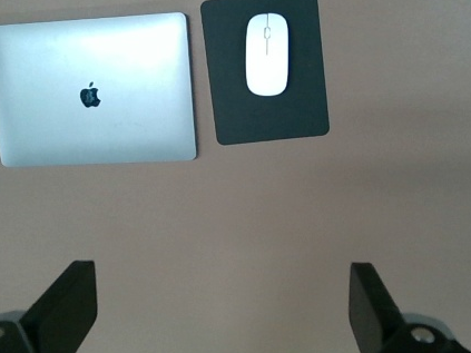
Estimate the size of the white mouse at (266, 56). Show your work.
Physical size ≈ 11.2 cm
Opposite edges: (266, 13), (266, 95)
Size in pixels = 95 - 13 = 82 px
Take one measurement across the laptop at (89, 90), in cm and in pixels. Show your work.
Physical size ≈ 21.2 cm
Opposite edges: (84, 19), (95, 163)
Size in pixels = √((95 - 84)² + (163 - 19)²) = 144 px
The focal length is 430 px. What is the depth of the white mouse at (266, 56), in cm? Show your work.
Depth = focal length · physical size / size in pixels = 430 · 11.2 / 82 = 58.7 cm
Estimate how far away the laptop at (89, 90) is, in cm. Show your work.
Depth = focal length · physical size / size in pixels = 430 · 21.2 / 144 = 63.3 cm
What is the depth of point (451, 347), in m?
0.101
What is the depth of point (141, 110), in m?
0.630
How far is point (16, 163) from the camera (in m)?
0.660
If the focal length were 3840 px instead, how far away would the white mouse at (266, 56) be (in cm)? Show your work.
Depth = focal length · physical size / size in pixels = 3840 · 11.2 / 82 = 524.5 cm
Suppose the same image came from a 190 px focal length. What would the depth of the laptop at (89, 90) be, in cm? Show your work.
Depth = focal length · physical size / size in pixels = 190 · 21.2 / 144 = 28.0 cm
